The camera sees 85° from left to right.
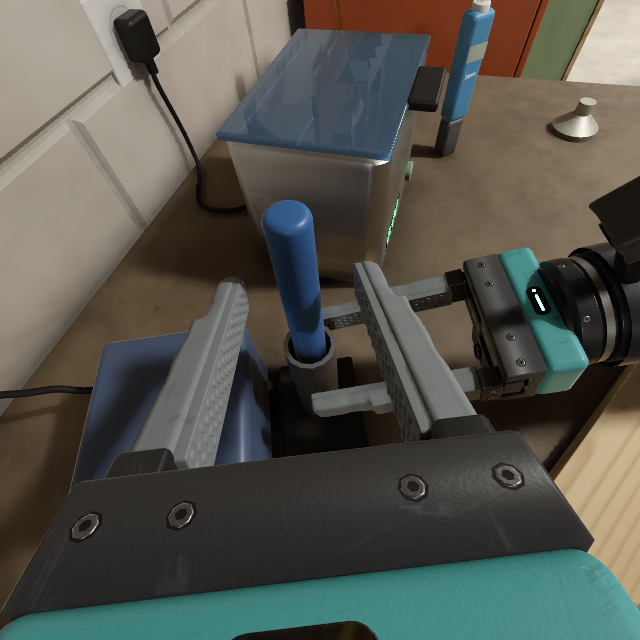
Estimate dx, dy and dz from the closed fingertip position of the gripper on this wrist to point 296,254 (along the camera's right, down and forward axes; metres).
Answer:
(0.000, -0.010, -0.023)

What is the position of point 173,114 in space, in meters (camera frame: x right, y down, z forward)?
(-0.189, -0.265, 0.448)

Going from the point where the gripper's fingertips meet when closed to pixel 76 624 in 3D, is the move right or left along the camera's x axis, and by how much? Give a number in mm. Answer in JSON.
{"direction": "left", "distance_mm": 21}

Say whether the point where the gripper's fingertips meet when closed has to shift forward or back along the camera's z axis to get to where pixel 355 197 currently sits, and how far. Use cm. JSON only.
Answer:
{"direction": "forward", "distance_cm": 11.5}

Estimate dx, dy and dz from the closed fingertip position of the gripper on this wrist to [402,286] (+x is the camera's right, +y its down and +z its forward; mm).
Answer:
(66, -6, 73)

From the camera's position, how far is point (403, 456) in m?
0.06

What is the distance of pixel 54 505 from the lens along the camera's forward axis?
0.28 meters

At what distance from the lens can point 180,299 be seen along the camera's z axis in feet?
1.27

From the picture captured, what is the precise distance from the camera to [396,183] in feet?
1.07

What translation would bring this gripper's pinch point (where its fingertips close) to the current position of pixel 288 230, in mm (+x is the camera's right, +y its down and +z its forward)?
(-3, -18, -33)

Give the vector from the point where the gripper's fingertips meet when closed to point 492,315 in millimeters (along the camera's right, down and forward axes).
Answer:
(108, 14, 31)

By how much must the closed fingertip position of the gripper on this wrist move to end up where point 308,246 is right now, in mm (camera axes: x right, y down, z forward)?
(5, -14, -22)

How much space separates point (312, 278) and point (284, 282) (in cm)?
1.3

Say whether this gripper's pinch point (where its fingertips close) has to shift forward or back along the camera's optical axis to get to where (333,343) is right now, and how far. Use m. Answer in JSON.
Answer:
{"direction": "forward", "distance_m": 0.054}

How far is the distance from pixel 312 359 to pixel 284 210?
0.358 ft

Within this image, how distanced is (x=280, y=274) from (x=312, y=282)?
16 mm

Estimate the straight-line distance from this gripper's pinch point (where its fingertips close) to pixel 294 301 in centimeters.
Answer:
0.9

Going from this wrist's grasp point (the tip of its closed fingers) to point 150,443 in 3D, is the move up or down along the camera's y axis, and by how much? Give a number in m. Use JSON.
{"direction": "down", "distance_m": 0.045}

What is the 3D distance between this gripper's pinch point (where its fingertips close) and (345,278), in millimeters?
213

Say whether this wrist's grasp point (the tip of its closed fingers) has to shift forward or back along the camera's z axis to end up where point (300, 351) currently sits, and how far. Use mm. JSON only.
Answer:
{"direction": "forward", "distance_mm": 49}
